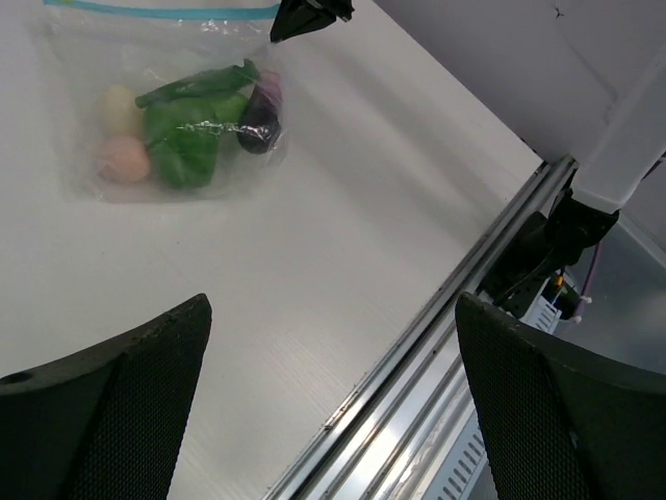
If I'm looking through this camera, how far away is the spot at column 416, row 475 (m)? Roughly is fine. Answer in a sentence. From the viewpoint of this photo, the spot at column 416, row 475 is 0.39 m away.
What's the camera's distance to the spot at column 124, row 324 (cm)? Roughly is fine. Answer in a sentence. The z-distance from the camera to the spot at column 124, row 324 is 36 cm.
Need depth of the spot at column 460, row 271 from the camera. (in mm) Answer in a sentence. The spot at column 460, row 271 appears at a camera distance of 533 mm.
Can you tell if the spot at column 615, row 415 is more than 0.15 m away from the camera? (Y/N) N
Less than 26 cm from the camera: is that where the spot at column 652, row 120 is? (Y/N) N
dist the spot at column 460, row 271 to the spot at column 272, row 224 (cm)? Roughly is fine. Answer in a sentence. The spot at column 272, row 224 lies at a distance from the spot at column 460, row 271 of about 26 cm.
